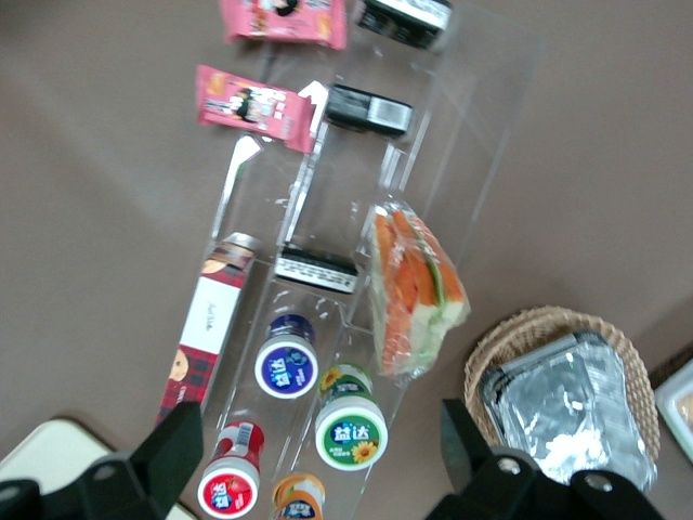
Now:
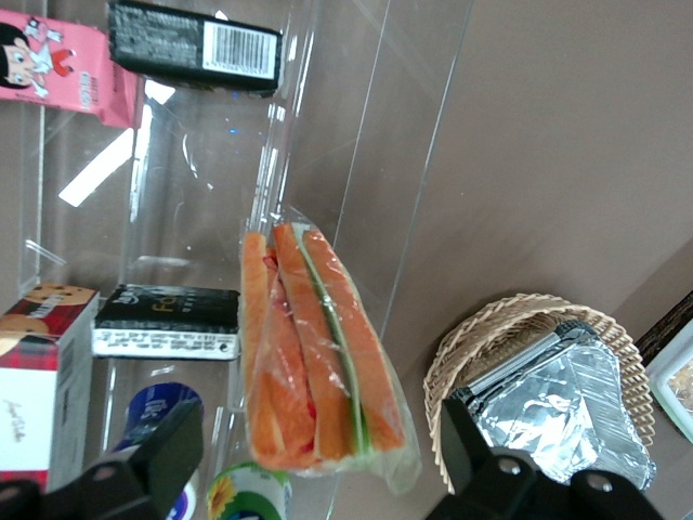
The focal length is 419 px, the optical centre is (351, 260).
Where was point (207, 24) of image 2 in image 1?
[374, 99]
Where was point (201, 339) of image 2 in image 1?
[336, 276]
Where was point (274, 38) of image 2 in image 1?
[407, 109]
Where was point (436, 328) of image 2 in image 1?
[480, 326]
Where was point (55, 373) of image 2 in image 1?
[238, 290]
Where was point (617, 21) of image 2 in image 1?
[636, 114]
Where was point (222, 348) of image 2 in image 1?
[346, 284]
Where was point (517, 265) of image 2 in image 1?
[548, 286]
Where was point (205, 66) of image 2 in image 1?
[369, 119]
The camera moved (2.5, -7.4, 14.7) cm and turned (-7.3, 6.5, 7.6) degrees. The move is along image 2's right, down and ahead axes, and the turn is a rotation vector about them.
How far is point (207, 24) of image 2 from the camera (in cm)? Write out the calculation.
Match in image 1: (374, 99)
Lens distortion: small
With the camera's turn undone = (374, 99) rotated by (7.3, -6.5, -7.6) degrees = (300, 35)
Disparity in x = 300 − 207 = 93 px
Pixels from centre = 300 − 351 = -51 px
Depth = (focal length × move right − pixels from centre × move ahead) ÷ disparity = (419 × 2.5 − (-51) × 14.7) ÷ 93 = (1047.5 − (-749.7)) ÷ 93 = 1797.2 ÷ 93 = 19.3 cm
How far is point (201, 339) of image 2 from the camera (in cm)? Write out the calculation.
Match in image 1: (336, 276)
Lens distortion: small
With the camera's turn undone = (336, 276) rotated by (7.3, -6.5, -7.6) degrees = (287, 228)
Disparity in y = 228 − 339 = -111 px
Pixels from centre = 228 − 260 = -32 px
Depth = (focal length × move down − pixels from centre × move ahead) ÷ disparity = (419 × (-7.4) − (-32) × 14.7) ÷ (-111) = (-3100.6 − (-470.4)) ÷ (-111) = -2630.2 ÷ (-111) = 23.7 cm
